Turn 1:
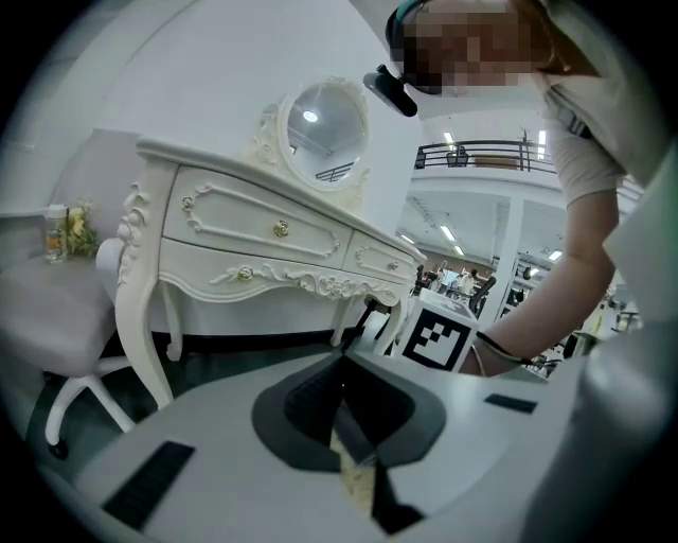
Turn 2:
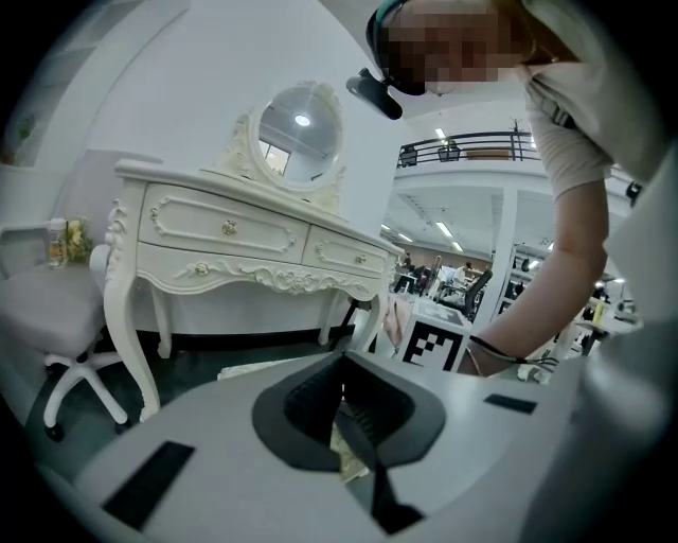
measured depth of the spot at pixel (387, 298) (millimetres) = 737
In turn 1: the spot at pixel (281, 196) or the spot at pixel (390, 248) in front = spot at pixel (281, 196)
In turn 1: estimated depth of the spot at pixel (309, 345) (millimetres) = 1010
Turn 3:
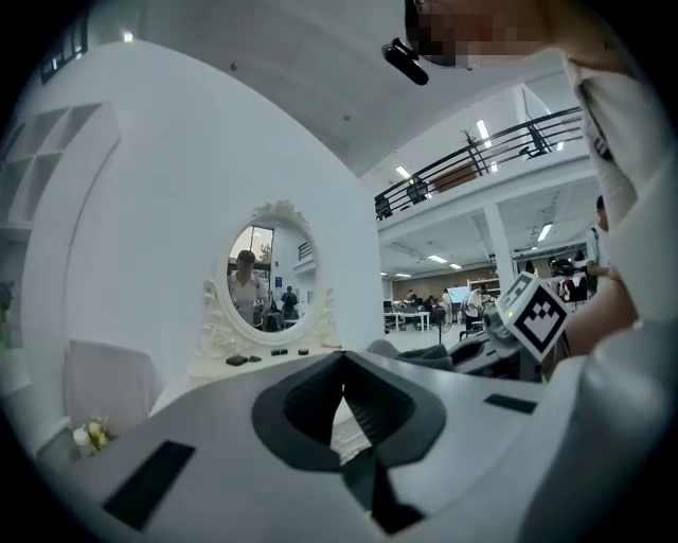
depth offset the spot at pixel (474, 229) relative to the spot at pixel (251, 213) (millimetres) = 1729
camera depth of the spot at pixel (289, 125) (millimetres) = 906
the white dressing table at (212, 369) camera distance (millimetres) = 423
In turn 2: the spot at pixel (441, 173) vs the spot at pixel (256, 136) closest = spot at pixel (256, 136)
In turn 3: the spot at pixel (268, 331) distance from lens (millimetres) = 662
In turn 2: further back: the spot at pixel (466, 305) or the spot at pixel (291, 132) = spot at pixel (466, 305)
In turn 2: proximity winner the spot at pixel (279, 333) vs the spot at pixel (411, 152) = spot at pixel (279, 333)
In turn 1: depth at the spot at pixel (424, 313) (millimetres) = 139
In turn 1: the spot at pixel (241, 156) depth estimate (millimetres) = 475
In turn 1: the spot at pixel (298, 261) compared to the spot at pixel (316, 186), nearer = spot at pixel (298, 261)
